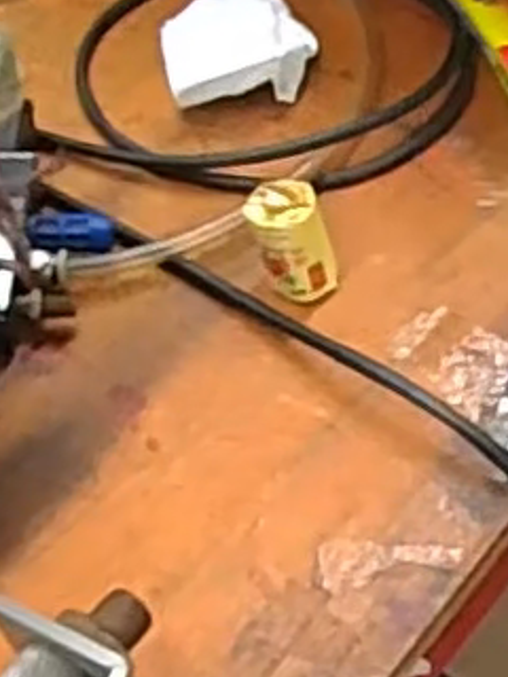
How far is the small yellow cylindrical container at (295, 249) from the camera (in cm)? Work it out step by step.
Edge pixels: (269, 181), (317, 302)
Real size ≈ 4.6 cm
Apparent size = √((317 − 269)² + (302 − 181)²) = 130 px
Focal length ≈ 1320 px
Depth = focal length × real size ÷ apparent size = 1320 × 4.6 ÷ 130 = 46.7 cm
